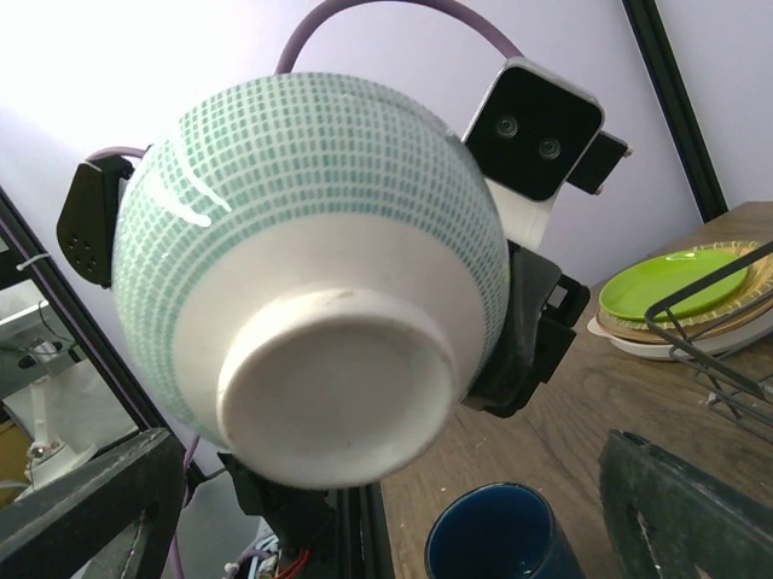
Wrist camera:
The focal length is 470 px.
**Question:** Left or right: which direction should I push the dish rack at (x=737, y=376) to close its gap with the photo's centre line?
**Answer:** Left

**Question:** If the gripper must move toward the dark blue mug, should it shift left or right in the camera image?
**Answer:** Right

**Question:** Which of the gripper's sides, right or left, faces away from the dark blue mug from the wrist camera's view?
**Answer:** Left

